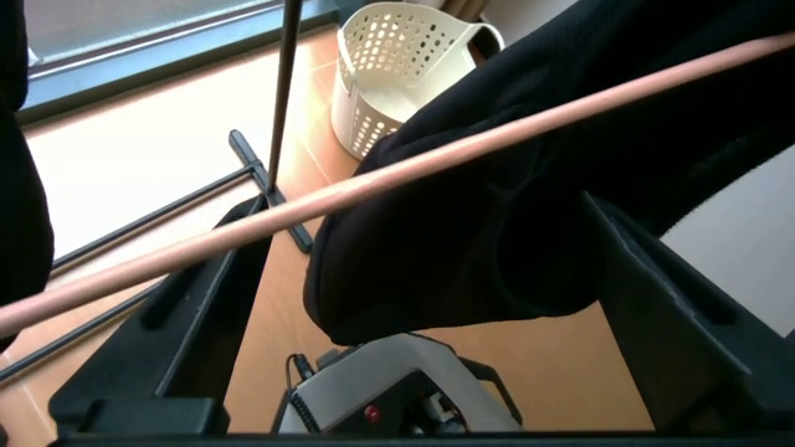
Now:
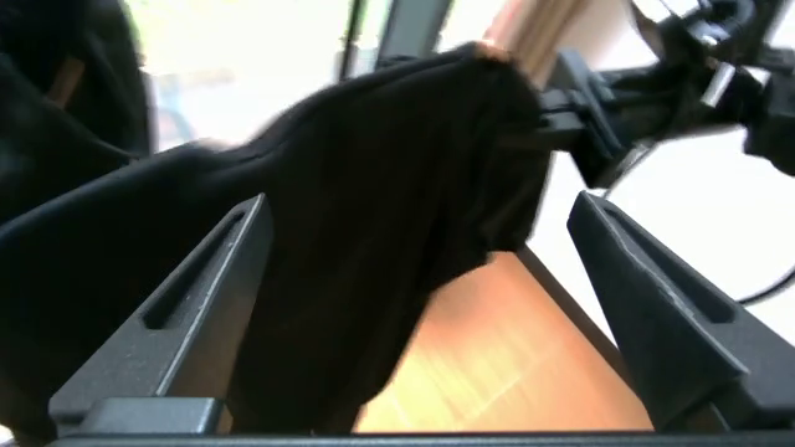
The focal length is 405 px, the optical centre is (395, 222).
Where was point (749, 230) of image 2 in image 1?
out of view
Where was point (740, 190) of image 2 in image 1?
out of view
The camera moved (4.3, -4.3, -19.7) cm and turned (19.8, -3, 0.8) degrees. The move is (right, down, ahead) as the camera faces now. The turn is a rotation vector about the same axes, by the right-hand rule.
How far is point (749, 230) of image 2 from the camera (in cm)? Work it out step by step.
Same point in image 1: out of view, so can't triangulate
Depth ≈ 109.0 cm
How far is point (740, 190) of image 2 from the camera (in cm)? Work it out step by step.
Same point in image 1: out of view, so can't triangulate
Depth ≈ 108.3 cm
